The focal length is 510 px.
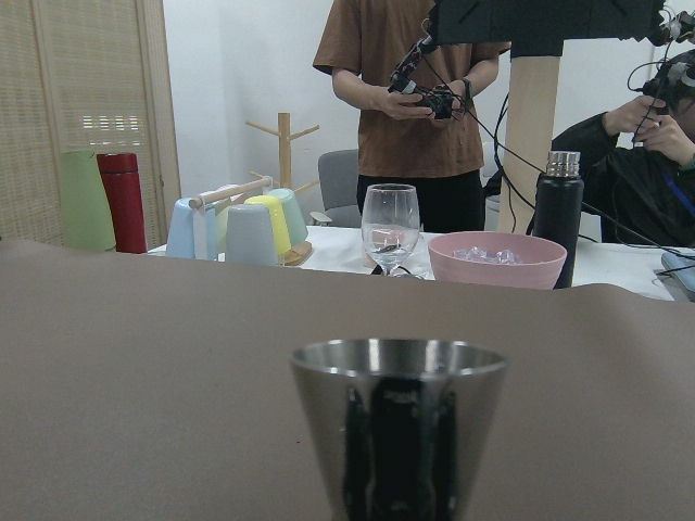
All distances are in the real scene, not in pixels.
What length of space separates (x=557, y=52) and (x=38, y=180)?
4.484 feet

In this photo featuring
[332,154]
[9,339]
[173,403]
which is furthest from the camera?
[332,154]

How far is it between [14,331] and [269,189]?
520mm

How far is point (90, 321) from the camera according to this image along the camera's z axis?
464 millimetres

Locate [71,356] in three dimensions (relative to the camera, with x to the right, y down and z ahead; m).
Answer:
(-0.218, 0.073, 0.397)

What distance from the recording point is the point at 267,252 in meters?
0.71

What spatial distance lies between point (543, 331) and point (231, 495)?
11.83 inches

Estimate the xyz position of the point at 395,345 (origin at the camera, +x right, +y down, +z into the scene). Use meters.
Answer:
(0.023, 0.040, 0.244)

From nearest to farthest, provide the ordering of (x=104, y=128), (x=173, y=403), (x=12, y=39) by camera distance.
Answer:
(x=173, y=403) → (x=12, y=39) → (x=104, y=128)

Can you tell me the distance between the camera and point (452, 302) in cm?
50.7

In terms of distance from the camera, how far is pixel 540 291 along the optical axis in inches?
21.08

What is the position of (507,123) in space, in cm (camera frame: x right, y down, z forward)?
(34.0, -30.0, 107.8)

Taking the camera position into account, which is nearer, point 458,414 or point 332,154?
point 458,414

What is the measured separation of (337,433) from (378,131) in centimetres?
145.3

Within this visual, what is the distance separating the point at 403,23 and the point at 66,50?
98.9 centimetres

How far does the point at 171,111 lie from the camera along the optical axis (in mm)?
2087

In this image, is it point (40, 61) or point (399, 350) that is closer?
point (399, 350)

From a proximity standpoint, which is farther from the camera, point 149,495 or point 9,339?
point 9,339

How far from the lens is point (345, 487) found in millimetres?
167

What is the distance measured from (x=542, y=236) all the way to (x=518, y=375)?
20.29 inches

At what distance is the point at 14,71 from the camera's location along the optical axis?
1308 millimetres

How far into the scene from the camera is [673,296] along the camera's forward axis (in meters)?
0.82

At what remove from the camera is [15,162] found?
1.33m
